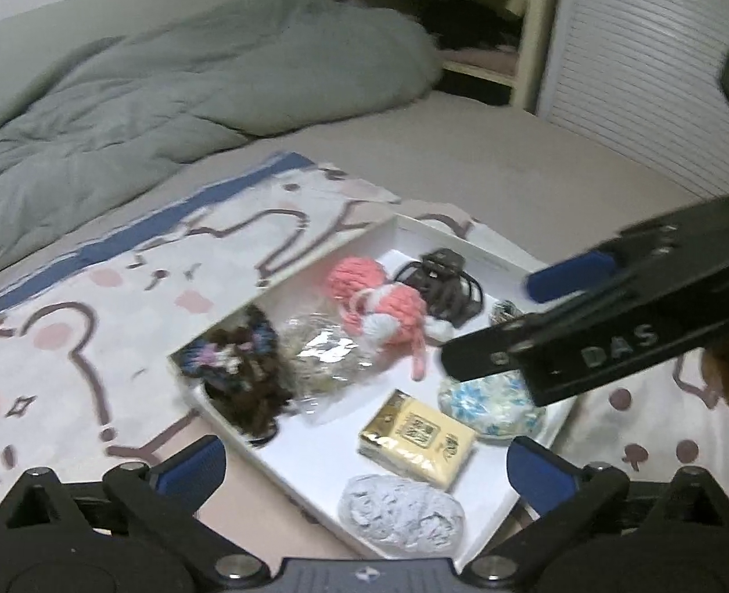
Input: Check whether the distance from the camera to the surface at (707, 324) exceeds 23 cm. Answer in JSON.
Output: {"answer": false}
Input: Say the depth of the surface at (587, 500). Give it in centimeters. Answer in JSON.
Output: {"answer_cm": 7}
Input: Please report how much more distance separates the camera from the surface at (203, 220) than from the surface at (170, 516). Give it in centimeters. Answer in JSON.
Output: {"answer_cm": 49}
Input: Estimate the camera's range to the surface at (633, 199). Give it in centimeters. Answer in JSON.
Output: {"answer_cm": 78}
